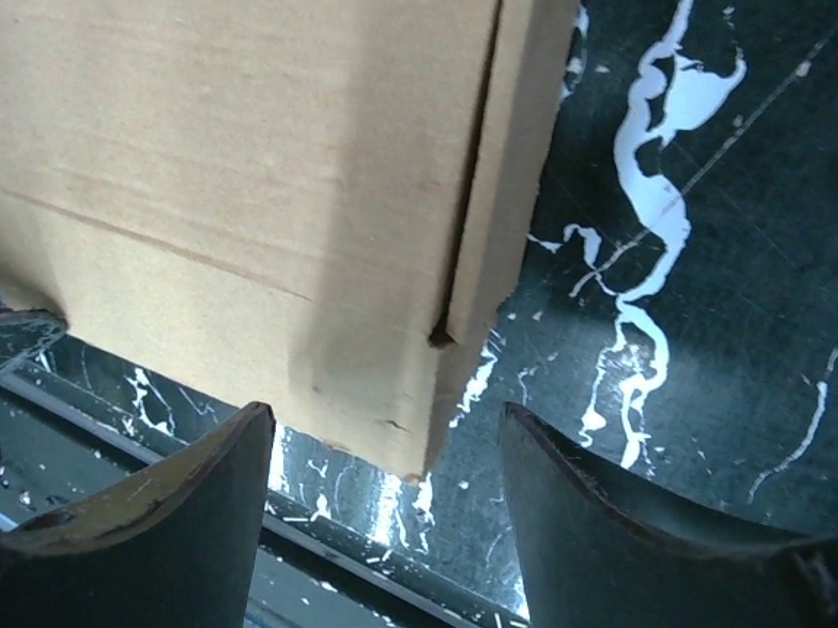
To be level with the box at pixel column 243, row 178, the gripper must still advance four centimetres.
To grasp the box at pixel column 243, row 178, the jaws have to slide left.
